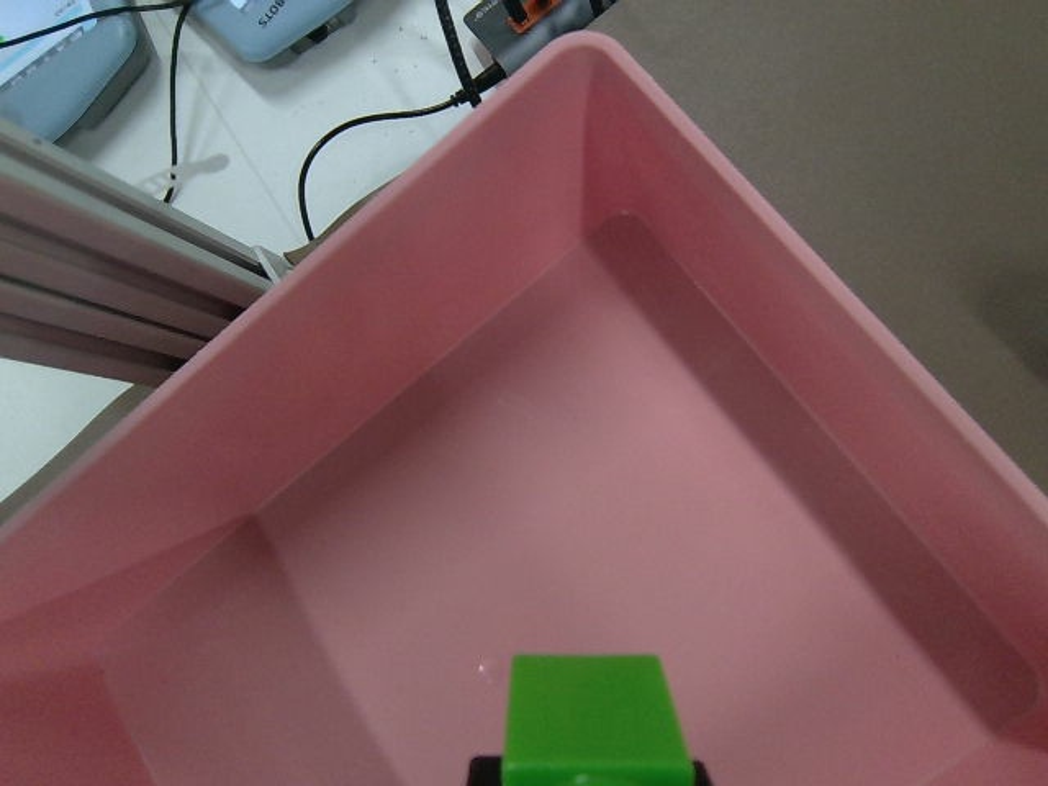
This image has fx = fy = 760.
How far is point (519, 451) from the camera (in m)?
0.296
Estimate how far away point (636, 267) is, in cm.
29.4
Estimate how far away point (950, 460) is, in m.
0.184
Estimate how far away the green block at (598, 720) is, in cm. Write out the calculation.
Real span ~ 2.8 cm
Opposite edges: (508, 720), (677, 720)
Span in the image = 677 - 508 = 169 px
Distance from the camera = focal length * real span / span in the image = 760 * 2.8 / 169 = 12.6 cm
